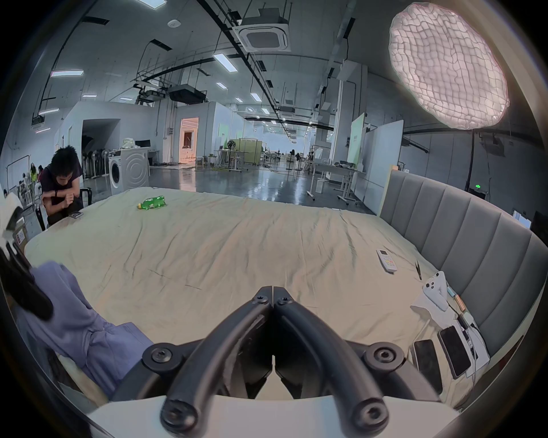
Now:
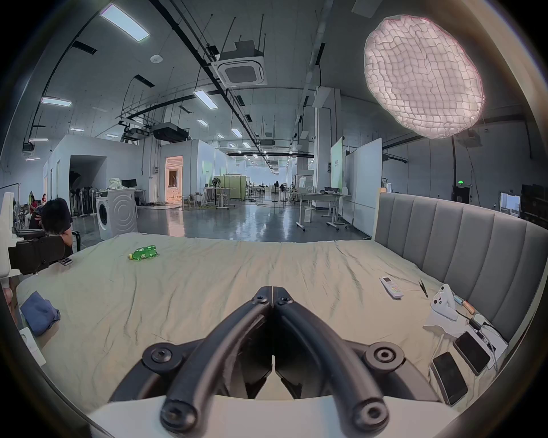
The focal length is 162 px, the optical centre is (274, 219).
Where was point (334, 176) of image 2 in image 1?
[351, 151]
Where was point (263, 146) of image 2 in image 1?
[282, 113]
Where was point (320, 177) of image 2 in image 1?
[337, 151]
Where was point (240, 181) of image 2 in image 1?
[256, 145]
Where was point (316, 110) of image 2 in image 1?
[341, 82]
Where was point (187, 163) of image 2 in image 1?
[203, 125]
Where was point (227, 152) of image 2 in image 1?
[245, 117]
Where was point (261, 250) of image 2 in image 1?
[265, 207]
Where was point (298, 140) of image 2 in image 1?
[319, 110]
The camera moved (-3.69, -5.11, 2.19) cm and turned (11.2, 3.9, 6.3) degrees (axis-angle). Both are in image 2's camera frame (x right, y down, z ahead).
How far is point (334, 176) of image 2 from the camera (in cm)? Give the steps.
Match in image 1: (351, 151)
Lens distortion: too large to triangulate
Estimated depth: about 405.3 cm
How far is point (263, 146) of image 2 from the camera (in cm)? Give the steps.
Match in image 1: (282, 113)
Lens distortion: too large to triangulate
Estimated depth: about 739.9 cm
